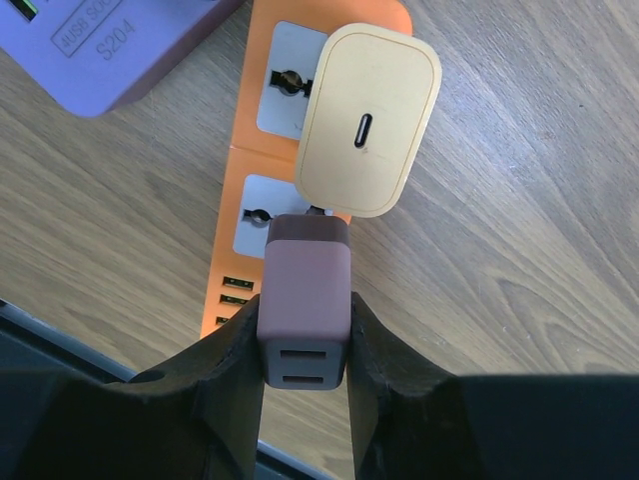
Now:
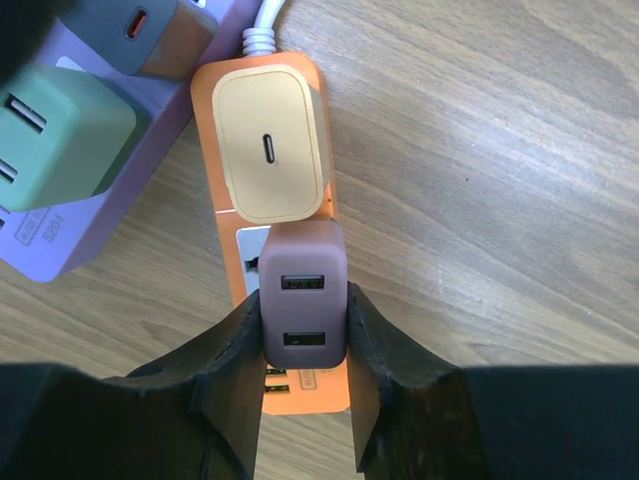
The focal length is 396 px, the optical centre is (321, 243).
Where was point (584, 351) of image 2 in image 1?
[592, 307]
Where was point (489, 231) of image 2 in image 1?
[573, 170]
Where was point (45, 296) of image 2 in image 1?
[8, 103]
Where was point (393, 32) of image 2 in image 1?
out of view
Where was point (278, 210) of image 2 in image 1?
moved
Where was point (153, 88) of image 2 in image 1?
out of view
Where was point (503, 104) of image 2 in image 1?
out of view
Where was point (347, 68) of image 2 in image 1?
out of view
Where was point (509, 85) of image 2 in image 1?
out of view
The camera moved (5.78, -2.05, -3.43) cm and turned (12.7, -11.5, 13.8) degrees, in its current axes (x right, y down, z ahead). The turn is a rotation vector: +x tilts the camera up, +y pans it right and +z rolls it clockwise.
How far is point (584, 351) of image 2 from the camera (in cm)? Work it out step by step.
Same point in image 1: (592, 307)
Lens distortion: small
Without the rotation = (592, 307) rotated by (-12.7, 11.5, -13.8) degrees = (770, 327)
Disparity in x = 770 - 584 = 186 px
Pixels from centre = 770 - 321 = 449 px
Depth = (focal length * move right - pixels from centre * move ahead) / disparity = (396 * 5.78 - 449 * (-3.43)) / 186 = (2288.88 - (-1540.07)) / 186 = 3828.95 / 186 = 20.6 cm
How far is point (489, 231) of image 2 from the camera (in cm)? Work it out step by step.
Same point in image 1: (573, 170)
Lens distortion: small
Without the rotation = (573, 170) rotated by (-12.7, 11.5, -13.8) degrees = (671, 178)
Disparity in x = 671 - 489 = 182 px
Pixels from centre = 671 - 321 = 350 px
Depth = (focal length * move right - pixels from centre * move ahead) / disparity = (396 * 5.78 - 350 * (-3.43)) / 182 = (2288.88 - (-1200.5)) / 182 = 3489.38 / 182 = 19.2 cm
